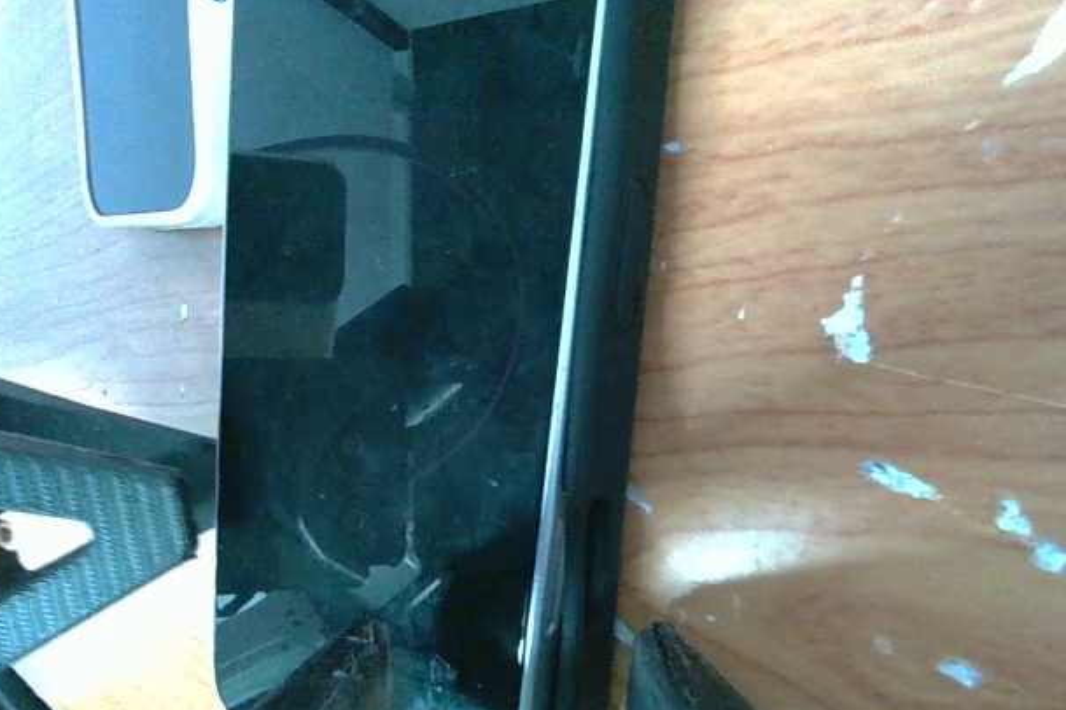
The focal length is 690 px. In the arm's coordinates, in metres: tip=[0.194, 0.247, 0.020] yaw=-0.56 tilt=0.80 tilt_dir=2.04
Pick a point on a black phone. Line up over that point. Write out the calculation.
Black phone: pixel (445, 158)
Spot straight below the gripper: (515, 645)
Gap right in the image ≈ -0.006 m
Gap up in the image ≈ 0.067 m
Image right, in the arm's axes = (cos(yaw), sin(yaw)) = (cos(-0.56), sin(-0.56)) = (0.847, -0.531)
Image up, in the arm's axes = (-sin(yaw), cos(yaw)) = (0.531, 0.847)
Move = gap right · image right + gap up · image up = -0.006 · (0.847, -0.531) + 0.067 · (0.531, 0.847) = (0.030, 0.060) m
Goal = tip + move = (0.194, 0.247) + (0.030, 0.060) = (0.224, 0.307) m
Length of the move = √(0.030² + 0.060²) = 0.067 m
Lined up before moving (within 0.02 m)? 0.067 ≥ 0.02, so no
